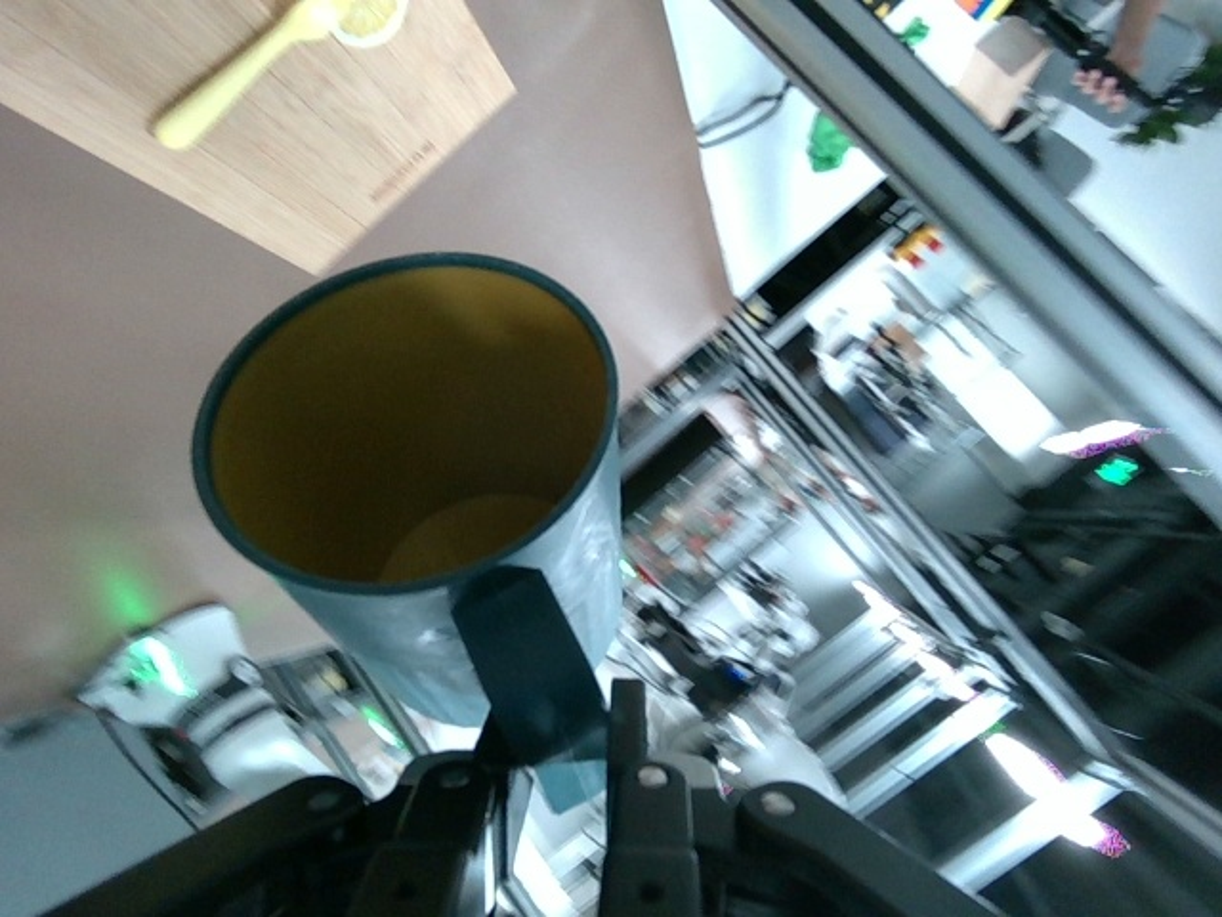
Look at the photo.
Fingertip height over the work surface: 448 mm
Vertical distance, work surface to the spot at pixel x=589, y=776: 453 mm
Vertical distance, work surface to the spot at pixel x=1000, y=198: 380 mm
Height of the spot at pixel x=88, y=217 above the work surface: 0 mm
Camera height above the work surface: 441 mm
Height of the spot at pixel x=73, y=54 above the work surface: 16 mm
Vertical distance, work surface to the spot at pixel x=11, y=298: 0 mm
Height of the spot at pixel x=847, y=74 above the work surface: 274 mm
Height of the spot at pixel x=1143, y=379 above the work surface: 493 mm
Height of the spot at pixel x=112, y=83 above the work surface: 15 mm
